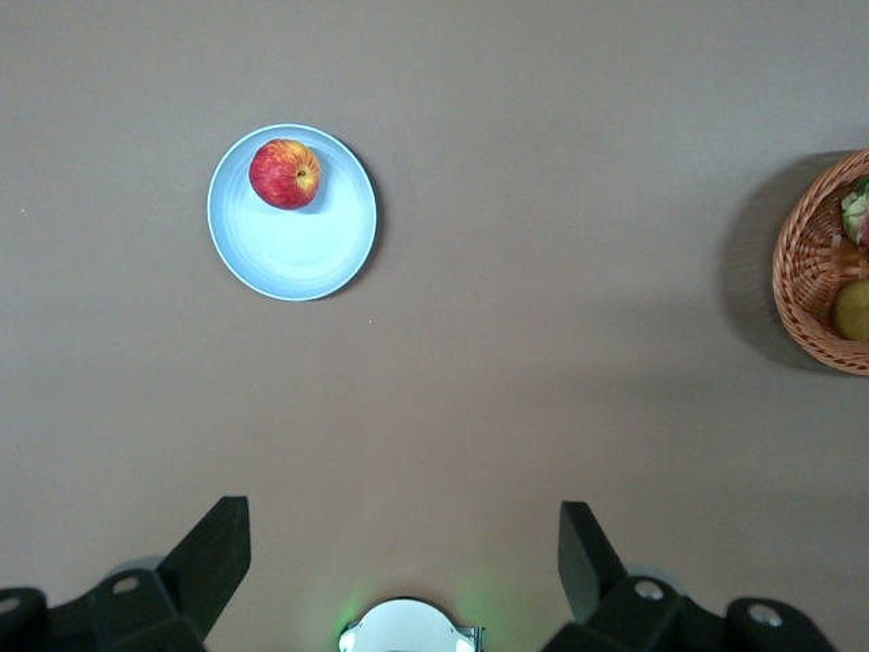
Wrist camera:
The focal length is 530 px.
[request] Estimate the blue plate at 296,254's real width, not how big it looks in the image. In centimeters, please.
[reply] From the image, the width of the blue plate at 296,254 is estimated at 19.6 centimeters.
